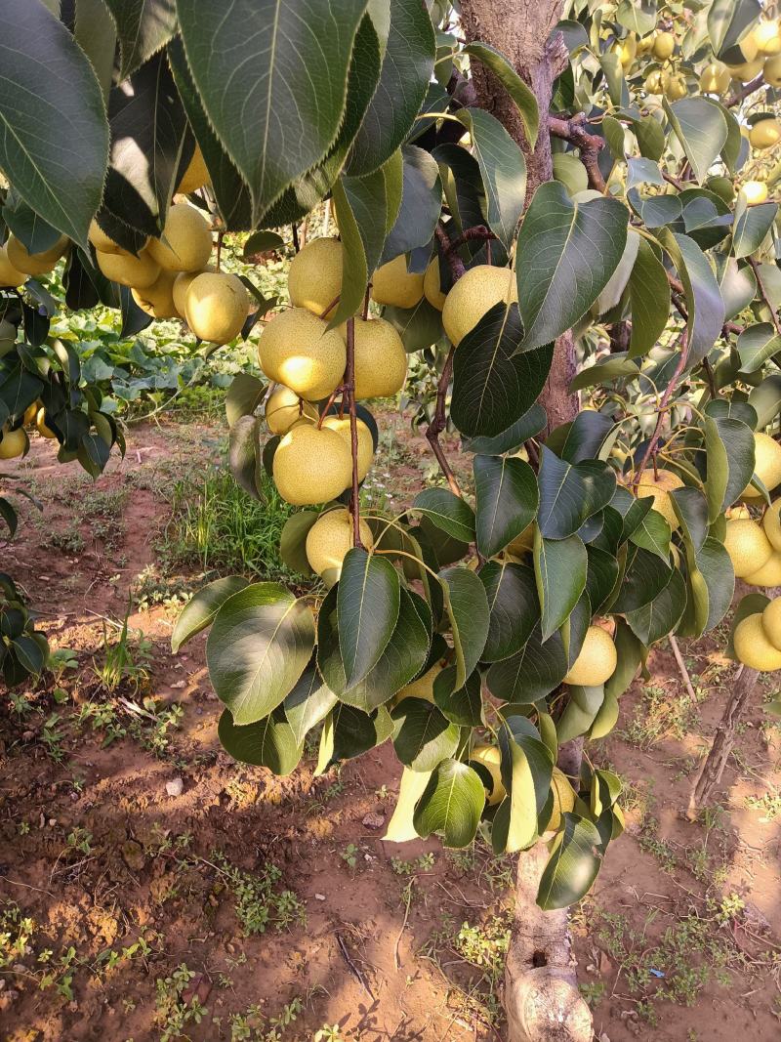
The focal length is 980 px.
What's the range from the camera to the tree trunk seen at (722, 740), in mm? Say it as you would aloud. -> two thousand two hundred thirty-five millimetres
What's the end-to-end length of the glossy green leaf seen at (259, 649), in mm? Say it as you would aloud. -> one hundred twenty-two millimetres
need width of the ripe pear seen at (302, 354)
(Unit: mm) Say it as you would aloud. -> seventy-two millimetres
Depth of the green leaf seen at (565, 259) from the viewer, in mm? Say it as you would aloud. -> six hundred ninety-six millimetres
I'm about to grab the glossy green leaf seen at (259, 649). How wide is it, in mm? Say it as you would aloud. -> eighty-four millimetres
